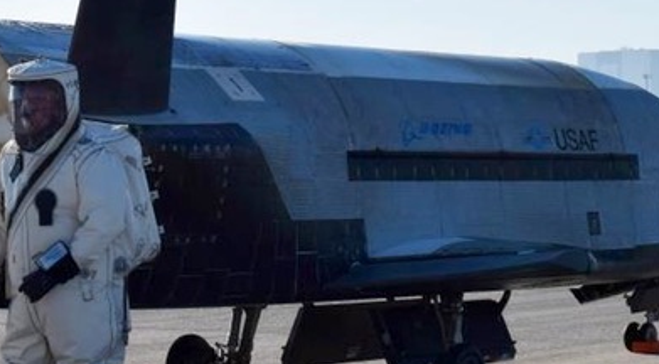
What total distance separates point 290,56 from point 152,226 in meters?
4.28

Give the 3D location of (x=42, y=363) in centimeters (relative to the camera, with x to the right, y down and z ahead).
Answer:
(-150, 95, 961)

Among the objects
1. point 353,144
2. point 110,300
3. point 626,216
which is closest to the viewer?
point 110,300

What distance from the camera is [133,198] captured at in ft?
32.3

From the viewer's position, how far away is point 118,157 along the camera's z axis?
31.9ft

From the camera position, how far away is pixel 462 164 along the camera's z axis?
14782 millimetres

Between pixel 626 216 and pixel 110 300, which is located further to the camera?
pixel 626 216

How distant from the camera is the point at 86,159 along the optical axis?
9.59m

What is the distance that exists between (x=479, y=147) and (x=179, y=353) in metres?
2.93

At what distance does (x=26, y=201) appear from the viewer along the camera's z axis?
9665 mm

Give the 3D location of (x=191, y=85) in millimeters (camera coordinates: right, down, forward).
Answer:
(-952, -668, 12688)

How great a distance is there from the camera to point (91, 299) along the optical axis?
372 inches

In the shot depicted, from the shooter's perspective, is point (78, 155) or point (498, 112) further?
point (498, 112)

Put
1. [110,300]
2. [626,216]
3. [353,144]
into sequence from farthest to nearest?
[626,216] → [353,144] → [110,300]

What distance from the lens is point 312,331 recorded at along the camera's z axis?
14107 millimetres

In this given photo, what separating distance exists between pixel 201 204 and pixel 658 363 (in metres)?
6.16

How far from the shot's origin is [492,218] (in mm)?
14882

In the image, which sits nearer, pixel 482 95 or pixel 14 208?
pixel 14 208

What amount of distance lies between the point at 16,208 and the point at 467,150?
5855mm

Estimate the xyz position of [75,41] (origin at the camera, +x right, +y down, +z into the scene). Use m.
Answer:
(-1.58, -0.88, 11.42)

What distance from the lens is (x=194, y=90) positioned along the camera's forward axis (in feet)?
41.6

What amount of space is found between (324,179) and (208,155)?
1351mm

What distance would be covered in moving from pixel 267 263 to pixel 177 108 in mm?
1322
